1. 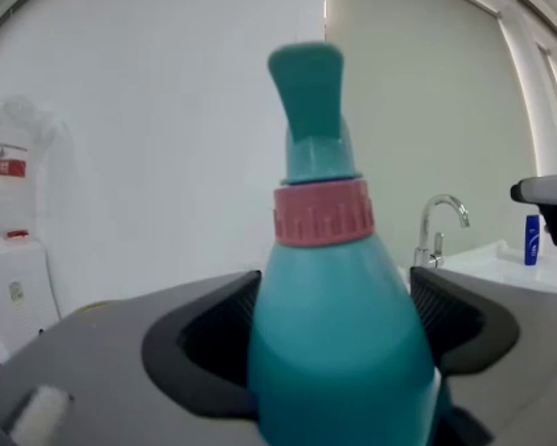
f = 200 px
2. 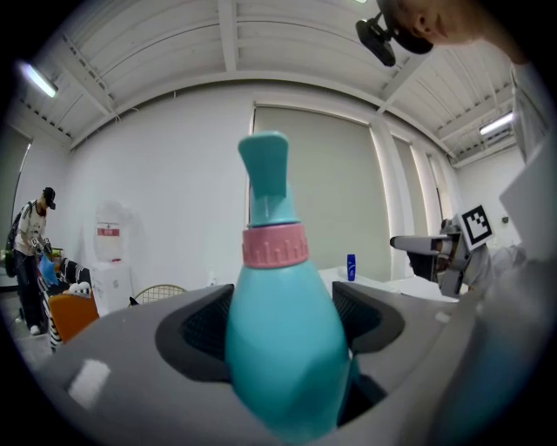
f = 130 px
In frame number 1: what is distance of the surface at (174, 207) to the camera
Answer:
20.7 inches
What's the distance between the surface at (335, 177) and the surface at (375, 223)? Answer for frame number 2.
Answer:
25.5 inches
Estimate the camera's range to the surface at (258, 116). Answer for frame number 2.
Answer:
45.9 inches
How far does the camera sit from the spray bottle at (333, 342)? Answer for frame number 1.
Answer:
2.3 inches
